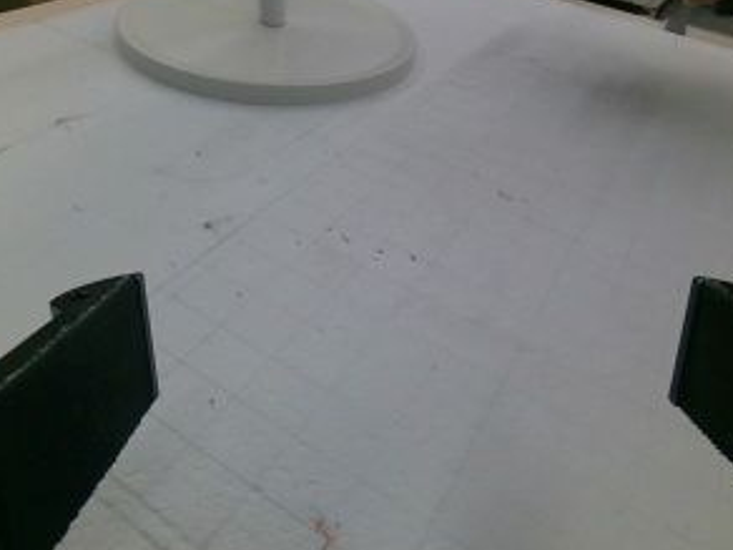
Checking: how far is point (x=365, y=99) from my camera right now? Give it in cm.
35.7 cm

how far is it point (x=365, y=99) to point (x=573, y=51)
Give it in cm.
24.5 cm

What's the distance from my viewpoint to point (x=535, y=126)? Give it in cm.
36.2 cm

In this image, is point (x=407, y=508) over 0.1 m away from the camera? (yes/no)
yes

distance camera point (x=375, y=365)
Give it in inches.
7.6 in

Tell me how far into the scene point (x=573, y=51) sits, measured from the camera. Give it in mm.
490 mm

